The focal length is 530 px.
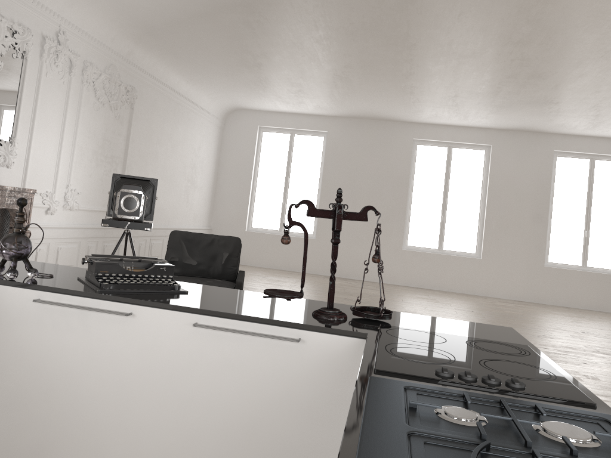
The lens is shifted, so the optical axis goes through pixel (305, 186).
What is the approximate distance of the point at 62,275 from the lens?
2.24 metres

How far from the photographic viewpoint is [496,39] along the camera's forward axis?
6779mm

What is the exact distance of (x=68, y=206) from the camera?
7228 millimetres

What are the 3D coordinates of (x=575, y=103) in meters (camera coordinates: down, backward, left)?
(-1.47, -9.29, -4.76)

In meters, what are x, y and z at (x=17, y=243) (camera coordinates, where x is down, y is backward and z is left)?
(0.22, -2.03, 1.11)

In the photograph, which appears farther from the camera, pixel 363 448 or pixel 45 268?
pixel 45 268

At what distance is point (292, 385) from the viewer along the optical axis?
1.76 metres

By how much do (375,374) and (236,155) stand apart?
12080 millimetres

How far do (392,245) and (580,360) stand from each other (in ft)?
21.1

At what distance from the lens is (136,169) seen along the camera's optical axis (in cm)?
908

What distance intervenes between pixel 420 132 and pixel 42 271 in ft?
36.0

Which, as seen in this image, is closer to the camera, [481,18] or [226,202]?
[481,18]

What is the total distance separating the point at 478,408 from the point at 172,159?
9896 mm

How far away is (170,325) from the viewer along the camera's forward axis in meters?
1.85

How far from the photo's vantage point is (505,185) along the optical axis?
12020 mm

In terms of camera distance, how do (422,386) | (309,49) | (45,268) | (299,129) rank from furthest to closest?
(299,129), (309,49), (45,268), (422,386)

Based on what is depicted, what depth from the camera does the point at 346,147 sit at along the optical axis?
12.7 metres

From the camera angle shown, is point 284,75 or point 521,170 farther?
point 521,170

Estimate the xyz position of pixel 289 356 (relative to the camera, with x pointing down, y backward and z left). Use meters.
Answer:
(0.57, -1.77, 0.06)

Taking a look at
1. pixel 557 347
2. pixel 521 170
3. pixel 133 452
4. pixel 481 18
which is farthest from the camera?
pixel 521 170

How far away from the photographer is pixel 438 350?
5.13ft

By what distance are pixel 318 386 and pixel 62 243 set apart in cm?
646

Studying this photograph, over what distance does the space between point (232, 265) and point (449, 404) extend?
4895 mm
